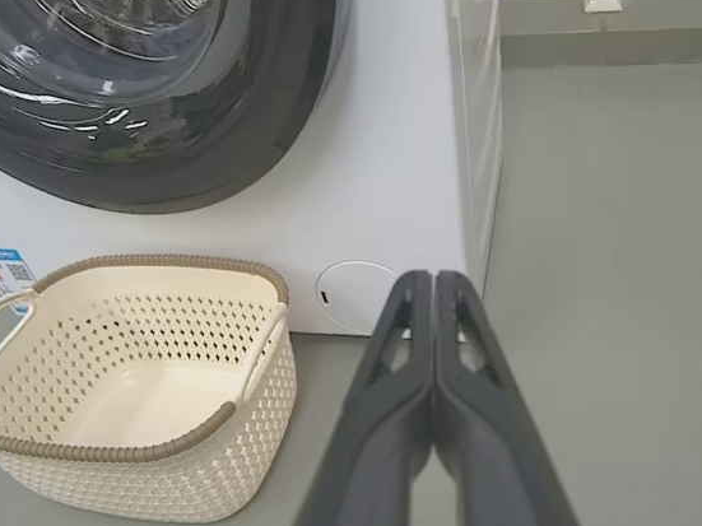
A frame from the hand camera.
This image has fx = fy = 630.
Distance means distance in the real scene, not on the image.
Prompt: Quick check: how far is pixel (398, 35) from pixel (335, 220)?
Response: 19.0cm

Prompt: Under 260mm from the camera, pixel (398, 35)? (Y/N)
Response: N

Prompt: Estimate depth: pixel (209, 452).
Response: 48.0cm

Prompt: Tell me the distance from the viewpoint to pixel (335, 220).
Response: 57.2cm

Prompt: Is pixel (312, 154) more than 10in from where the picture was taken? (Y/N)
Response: Y

